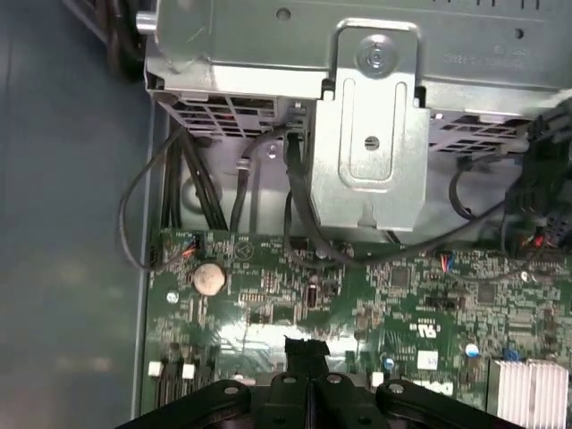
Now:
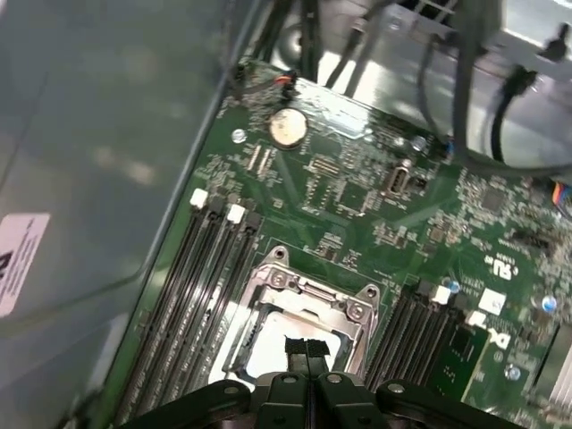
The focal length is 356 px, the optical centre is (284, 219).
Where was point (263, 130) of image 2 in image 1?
[190, 286]
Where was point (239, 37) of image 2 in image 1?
[142, 223]
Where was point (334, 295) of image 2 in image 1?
hidden
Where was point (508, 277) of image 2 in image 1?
[434, 335]
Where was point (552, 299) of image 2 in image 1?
[473, 345]
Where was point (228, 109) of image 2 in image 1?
[155, 278]
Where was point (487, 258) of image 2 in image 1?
[411, 326]
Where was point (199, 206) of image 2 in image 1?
[157, 374]
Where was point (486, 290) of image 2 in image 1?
[419, 352]
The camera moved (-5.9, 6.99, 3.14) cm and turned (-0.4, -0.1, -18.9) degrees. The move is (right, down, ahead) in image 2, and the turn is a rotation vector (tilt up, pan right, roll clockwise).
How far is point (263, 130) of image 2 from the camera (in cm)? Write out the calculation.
Same point in image 1: (190, 286)
Lens distortion: small
Without the rotation = (190, 286) rotated by (0.4, 0.1, 18.9) degrees = (175, 250)
Parallax in y = 250 - 130 = 120 px
Pixels from centre = 250 - 219 = 31 px
Depth = (focal length * move down - pixels from centre * move ahead) / parallax = (356 * 6.99 - 31 * 3.14) / 120 = (2488.44 - 97.34) / 120 = 2391.1 / 120 = 19.9 cm
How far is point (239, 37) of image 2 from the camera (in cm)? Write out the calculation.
Same point in image 1: (142, 223)
Lens distortion: small
Without the rotation = (142, 223) rotated by (0.4, 0.1, 18.9) degrees = (149, 174)
Parallax in y = 174 - 37 = 137 px
Pixels from centre = 174 - 219 = -45 px
Depth = (focal length * move down - pixels from centre * move ahead) / parallax = (356 * 6.99 - (-45) * 3.14) / 137 = (2488.44 - (-141.3)) / 137 = 2629.74 / 137 = 19.2 cm
